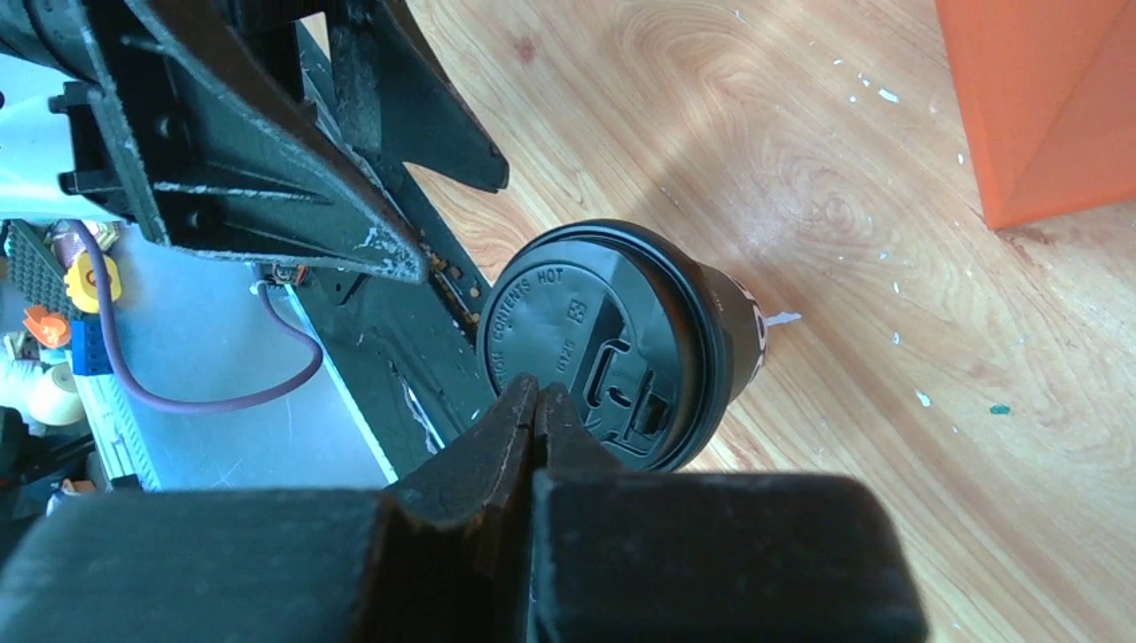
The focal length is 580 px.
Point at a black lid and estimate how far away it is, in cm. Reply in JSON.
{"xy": [590, 324], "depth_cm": 17.8}
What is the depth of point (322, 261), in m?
0.185
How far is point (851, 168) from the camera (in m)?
0.244
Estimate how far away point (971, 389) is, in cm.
22.3
